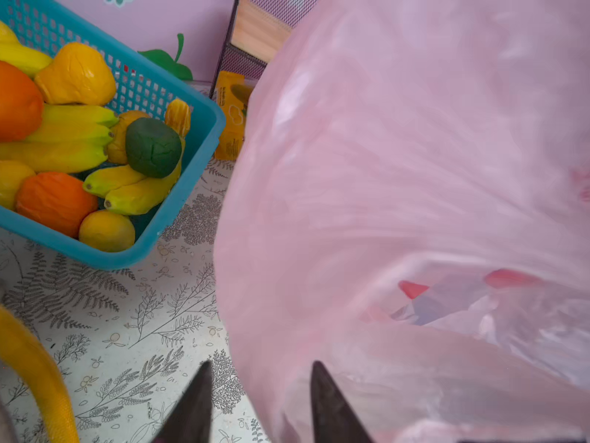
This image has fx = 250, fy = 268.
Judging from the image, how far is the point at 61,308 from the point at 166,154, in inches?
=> 7.6 in
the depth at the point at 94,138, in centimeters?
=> 27.2 cm
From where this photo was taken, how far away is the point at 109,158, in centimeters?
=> 30.9 cm
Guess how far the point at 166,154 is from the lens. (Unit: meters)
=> 0.289 m
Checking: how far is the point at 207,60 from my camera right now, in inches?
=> 20.7 in
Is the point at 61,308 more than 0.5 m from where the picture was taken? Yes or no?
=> no
